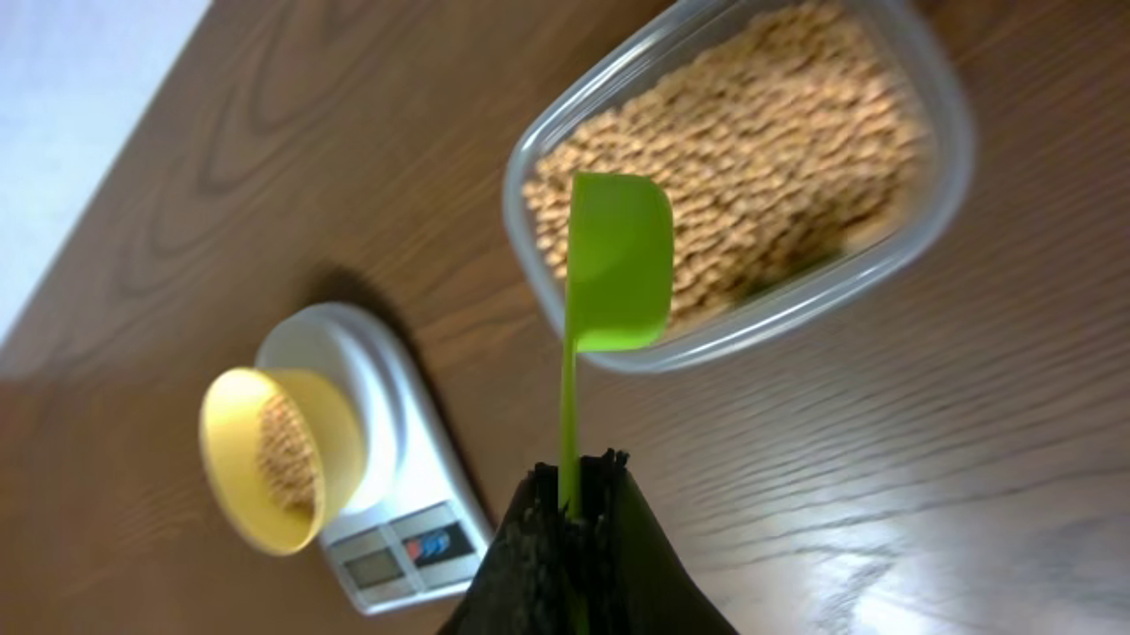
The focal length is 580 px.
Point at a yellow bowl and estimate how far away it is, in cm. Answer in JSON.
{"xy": [276, 528], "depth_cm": 37.3}
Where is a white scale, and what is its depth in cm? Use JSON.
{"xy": [406, 540], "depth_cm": 39.1}
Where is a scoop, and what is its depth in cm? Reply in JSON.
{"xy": [622, 239], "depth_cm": 12.7}
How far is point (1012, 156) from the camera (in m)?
0.218
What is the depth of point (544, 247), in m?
0.249
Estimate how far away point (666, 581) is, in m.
0.062
